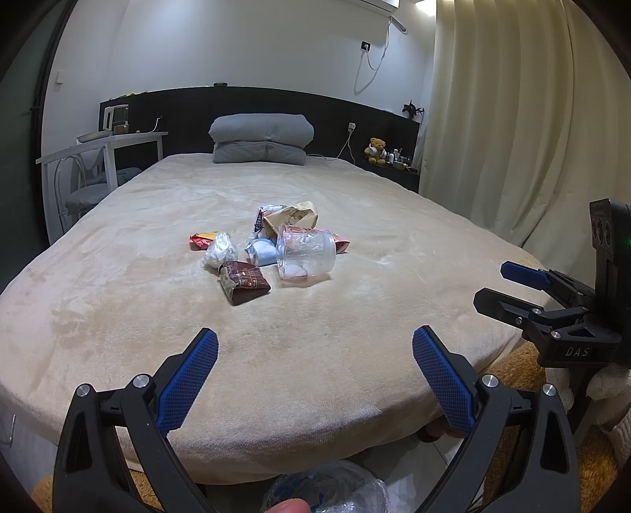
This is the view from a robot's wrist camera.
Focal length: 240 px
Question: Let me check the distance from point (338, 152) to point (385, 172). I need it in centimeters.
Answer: About 46.1 centimeters

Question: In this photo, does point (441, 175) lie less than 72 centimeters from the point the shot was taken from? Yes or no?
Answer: No

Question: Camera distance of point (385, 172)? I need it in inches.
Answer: About 80.1 inches

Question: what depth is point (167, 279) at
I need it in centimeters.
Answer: About 27.9 centimeters

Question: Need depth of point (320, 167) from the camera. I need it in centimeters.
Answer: About 148.0 centimeters

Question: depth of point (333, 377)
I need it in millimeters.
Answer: About 235 millimeters

